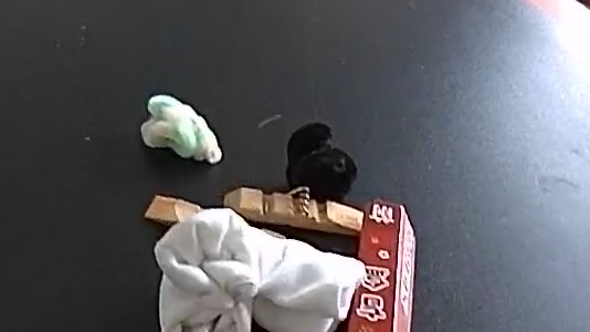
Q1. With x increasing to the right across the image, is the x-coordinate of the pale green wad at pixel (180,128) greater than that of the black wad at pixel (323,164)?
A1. No

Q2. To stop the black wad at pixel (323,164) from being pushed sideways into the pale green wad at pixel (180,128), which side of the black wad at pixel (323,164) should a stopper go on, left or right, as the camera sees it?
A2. Left

